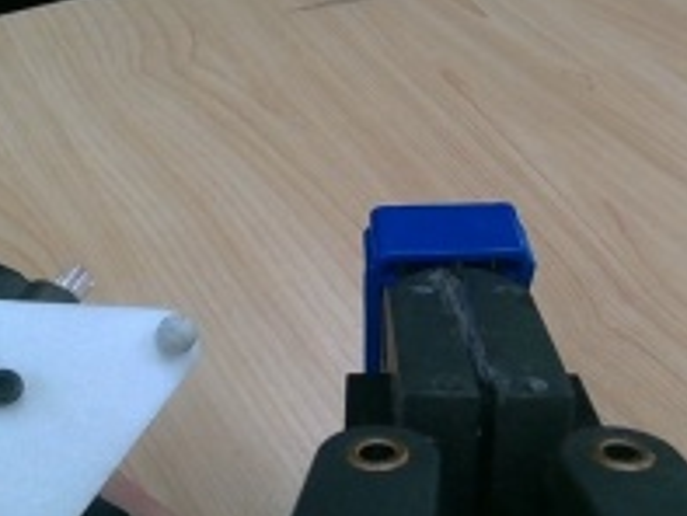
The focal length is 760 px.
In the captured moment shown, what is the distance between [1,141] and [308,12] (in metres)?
0.176

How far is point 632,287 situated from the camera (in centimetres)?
28.4

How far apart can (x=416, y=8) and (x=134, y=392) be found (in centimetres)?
37.7

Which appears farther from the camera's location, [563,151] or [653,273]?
[563,151]

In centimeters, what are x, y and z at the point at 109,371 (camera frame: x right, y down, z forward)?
(-3.0, 1.5, 9.8)

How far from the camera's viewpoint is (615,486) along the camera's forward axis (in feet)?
0.211

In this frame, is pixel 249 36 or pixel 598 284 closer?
pixel 598 284

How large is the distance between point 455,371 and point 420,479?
0.019 meters

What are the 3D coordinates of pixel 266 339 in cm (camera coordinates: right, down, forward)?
(-2.7, 2.9, 26.8)

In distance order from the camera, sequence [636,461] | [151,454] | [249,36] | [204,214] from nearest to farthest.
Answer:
[636,461] → [151,454] → [204,214] → [249,36]

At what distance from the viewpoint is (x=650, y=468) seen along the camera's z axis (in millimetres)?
67

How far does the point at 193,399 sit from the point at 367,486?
194mm

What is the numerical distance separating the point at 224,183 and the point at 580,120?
0.559 feet

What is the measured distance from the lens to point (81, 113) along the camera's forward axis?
1.187ft

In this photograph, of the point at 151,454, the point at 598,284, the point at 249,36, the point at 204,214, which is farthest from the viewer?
the point at 249,36

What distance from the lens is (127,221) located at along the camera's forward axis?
0.311 metres

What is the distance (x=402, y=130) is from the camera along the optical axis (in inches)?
13.93

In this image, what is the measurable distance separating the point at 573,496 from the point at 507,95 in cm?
33.0

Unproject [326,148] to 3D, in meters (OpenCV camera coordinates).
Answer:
(-0.007, -0.049, 0.344)

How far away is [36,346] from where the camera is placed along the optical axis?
9.4 cm

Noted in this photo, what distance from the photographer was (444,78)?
383 mm

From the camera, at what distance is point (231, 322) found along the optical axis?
27.4 centimetres
